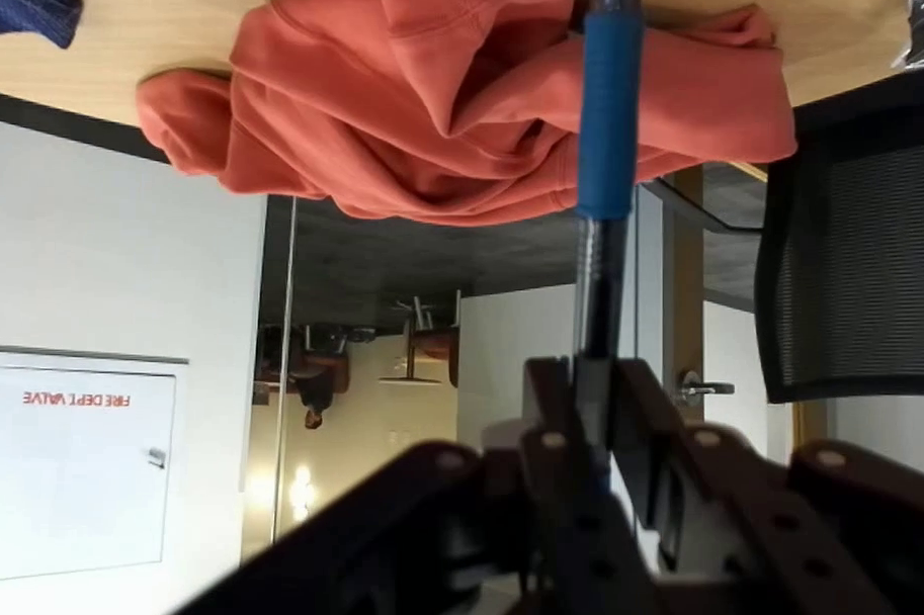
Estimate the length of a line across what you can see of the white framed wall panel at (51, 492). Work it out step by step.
Real size ~ 82.6 cm
Edge pixels: (43, 576), (66, 351)
Size in pixels = sqrt((66 - 43)**2 + (576 - 351)**2) = 226 px
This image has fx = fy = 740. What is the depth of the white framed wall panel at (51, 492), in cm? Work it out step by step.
Distance = focal length * real size / size in pixels = 740 * 82.6 / 226 = 270.5 cm
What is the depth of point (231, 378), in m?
3.278
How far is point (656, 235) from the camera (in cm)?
193.5
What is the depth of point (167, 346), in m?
3.084
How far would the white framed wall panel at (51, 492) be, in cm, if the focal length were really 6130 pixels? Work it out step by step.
Distance = focal length * real size / size in pixels = 6130 * 82.6 / 226 = 2240.4 cm
